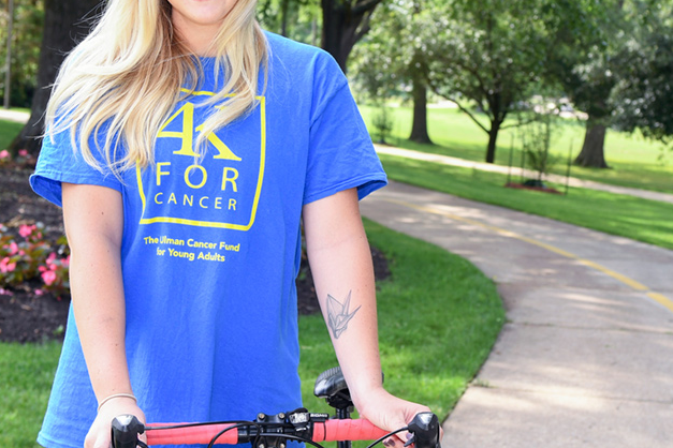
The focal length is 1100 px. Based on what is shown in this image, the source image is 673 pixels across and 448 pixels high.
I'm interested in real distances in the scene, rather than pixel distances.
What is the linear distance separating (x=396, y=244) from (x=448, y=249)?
856 mm

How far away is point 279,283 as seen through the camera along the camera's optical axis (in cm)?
208

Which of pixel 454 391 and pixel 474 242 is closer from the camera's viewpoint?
pixel 454 391

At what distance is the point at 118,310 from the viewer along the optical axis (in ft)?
6.42

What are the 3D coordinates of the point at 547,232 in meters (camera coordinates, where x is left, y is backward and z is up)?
(-2.94, -15.33, -0.11)

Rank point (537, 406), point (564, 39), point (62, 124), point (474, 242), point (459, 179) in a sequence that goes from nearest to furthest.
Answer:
1. point (62, 124)
2. point (537, 406)
3. point (474, 242)
4. point (564, 39)
5. point (459, 179)

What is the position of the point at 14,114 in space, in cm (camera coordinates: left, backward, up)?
(1008, -3427, 344)

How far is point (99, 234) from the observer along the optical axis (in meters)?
1.98

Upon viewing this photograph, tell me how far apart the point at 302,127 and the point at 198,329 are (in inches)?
17.0

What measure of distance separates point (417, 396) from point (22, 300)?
286 cm

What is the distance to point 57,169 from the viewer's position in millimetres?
2011

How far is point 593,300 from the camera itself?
973 cm

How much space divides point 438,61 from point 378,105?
7.95 metres

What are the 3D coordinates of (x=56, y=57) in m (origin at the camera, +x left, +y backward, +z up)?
(3.81, -14.84, 2.27)

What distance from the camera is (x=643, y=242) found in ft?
48.4

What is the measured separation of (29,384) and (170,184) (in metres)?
4.16

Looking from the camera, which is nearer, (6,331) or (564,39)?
(6,331)

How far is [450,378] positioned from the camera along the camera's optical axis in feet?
21.7

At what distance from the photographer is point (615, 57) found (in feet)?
101

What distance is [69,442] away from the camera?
2059mm

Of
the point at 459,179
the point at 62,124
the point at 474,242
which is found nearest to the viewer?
the point at 62,124

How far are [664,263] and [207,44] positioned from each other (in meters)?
11.3

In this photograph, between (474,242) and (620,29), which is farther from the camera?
(620,29)
